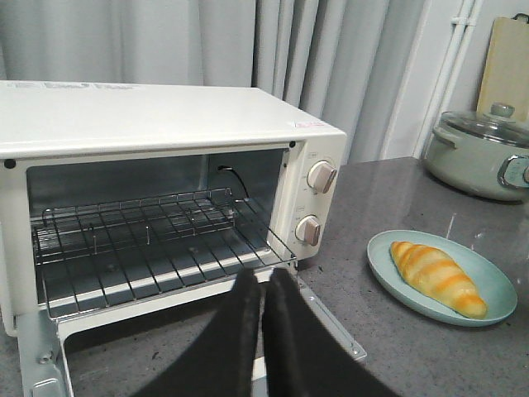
The photo places the oven at a depth of sixty centimetres.
The distance from the oven located at x=144, y=192 to the bread located at x=425, y=266 is forty-one centimetres.
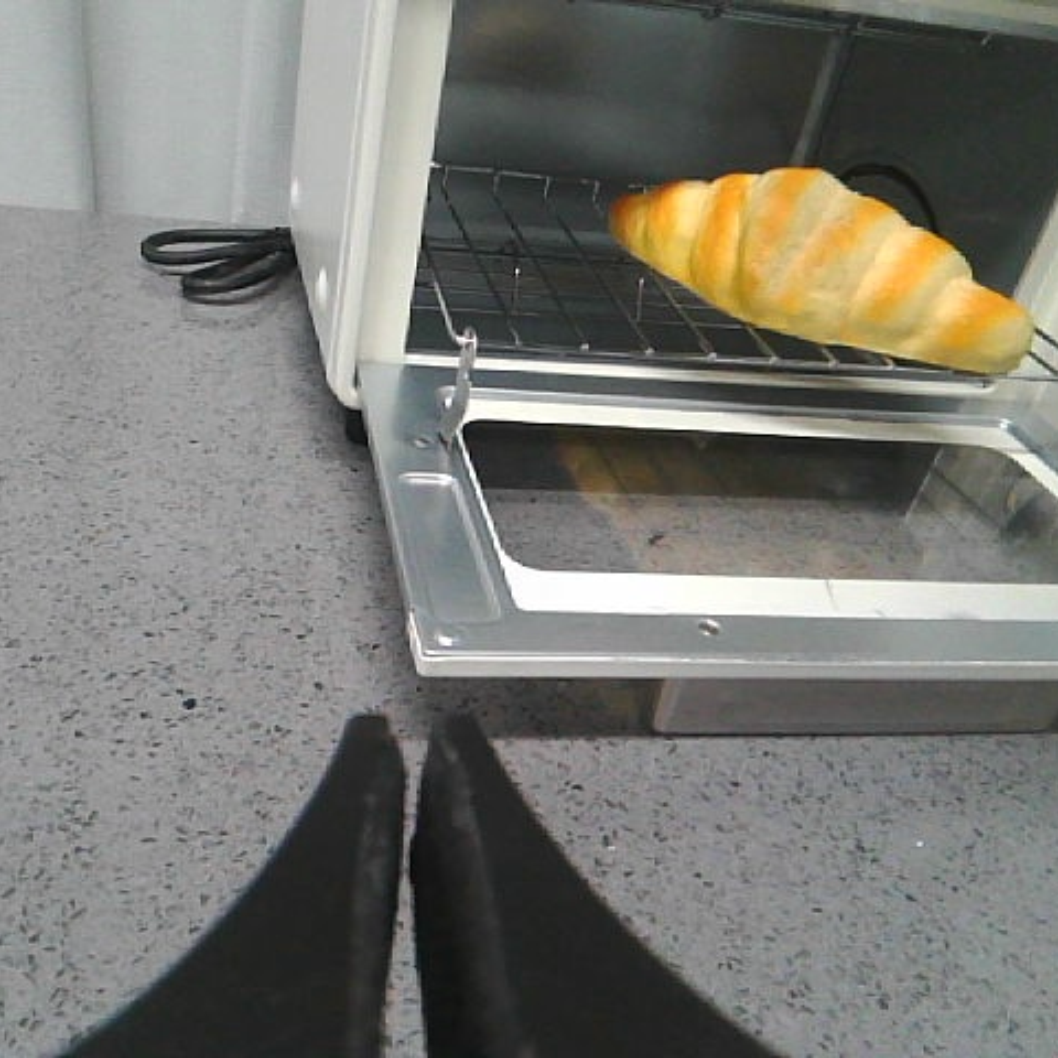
The photo places the bread at a depth of thirty-seven centimetres.
The distance from the bread located at x=792, y=252 to the oven located at x=796, y=534 is eleven centimetres.
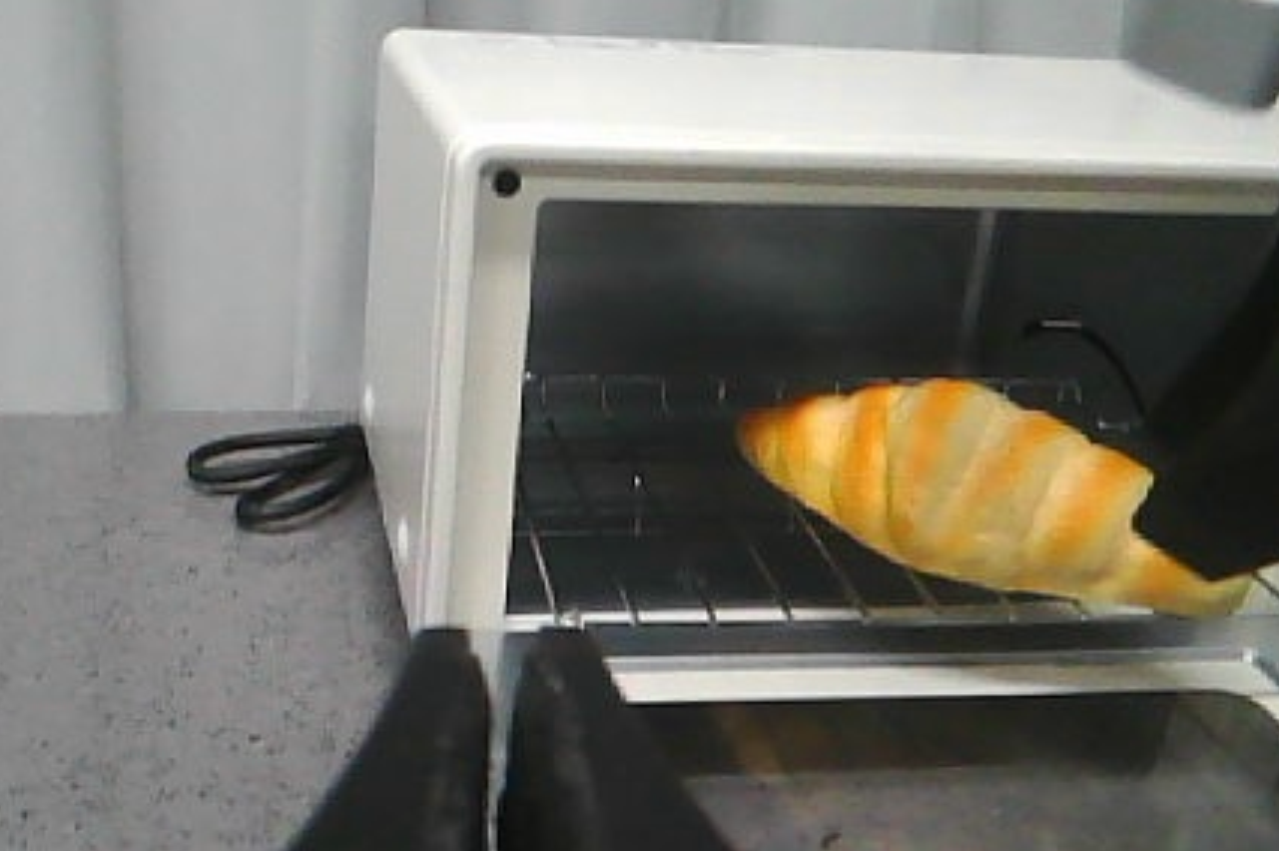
The photo places the oven at a depth of forty-five centimetres.
The distance from the bread located at x=968, y=486 to the oven located at x=1076, y=825 is eleven centimetres.
